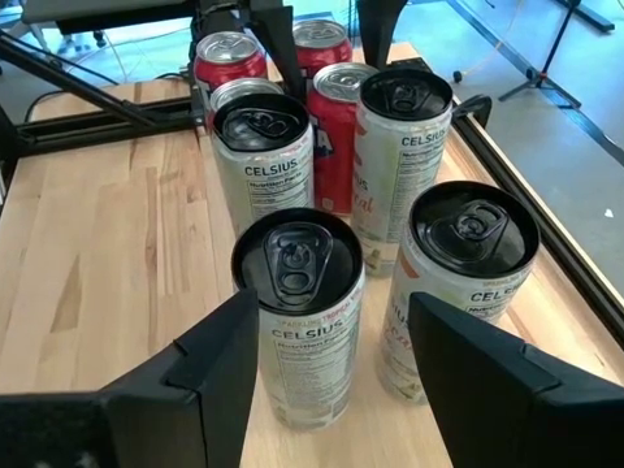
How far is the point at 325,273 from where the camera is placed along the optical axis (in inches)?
6.72

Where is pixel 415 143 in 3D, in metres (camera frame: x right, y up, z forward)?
(0.059, 0.051, 0.240)

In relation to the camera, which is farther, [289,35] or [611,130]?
[611,130]

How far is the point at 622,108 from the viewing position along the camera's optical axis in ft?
7.055

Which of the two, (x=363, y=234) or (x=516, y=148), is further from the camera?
(x=516, y=148)

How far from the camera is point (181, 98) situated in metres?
0.758

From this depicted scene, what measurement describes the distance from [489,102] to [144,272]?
0.609m

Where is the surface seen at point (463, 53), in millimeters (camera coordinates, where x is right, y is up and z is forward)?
(919, 1094, 2553)

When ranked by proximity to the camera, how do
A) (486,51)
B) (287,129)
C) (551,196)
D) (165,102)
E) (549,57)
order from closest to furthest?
(287,129)
(165,102)
(551,196)
(549,57)
(486,51)

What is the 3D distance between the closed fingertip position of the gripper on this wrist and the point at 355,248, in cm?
7.0

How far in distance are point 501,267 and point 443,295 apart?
0.026m

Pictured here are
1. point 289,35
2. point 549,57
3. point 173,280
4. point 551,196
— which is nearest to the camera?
point 289,35

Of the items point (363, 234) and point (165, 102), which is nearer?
point (363, 234)

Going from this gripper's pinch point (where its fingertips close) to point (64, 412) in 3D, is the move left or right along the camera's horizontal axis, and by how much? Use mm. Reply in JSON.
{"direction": "left", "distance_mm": 29}

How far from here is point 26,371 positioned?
1.493 ft

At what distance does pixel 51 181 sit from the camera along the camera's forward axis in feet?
2.147

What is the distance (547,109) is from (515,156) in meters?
0.458

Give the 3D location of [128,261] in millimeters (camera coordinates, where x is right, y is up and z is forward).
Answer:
(-242, -37, 549)

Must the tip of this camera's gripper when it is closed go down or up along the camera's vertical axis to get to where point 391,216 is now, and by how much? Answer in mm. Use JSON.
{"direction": "up", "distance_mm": 30}

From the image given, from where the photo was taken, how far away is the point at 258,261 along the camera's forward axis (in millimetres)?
175

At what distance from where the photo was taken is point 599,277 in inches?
19.72

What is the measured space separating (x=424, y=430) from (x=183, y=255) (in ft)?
1.160

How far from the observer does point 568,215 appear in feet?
5.586

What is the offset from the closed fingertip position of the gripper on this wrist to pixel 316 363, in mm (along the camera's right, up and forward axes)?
(-7, -40, 80)

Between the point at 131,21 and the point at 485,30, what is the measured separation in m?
2.490

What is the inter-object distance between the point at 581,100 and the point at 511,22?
950 millimetres

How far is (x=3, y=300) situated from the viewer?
0.513 metres
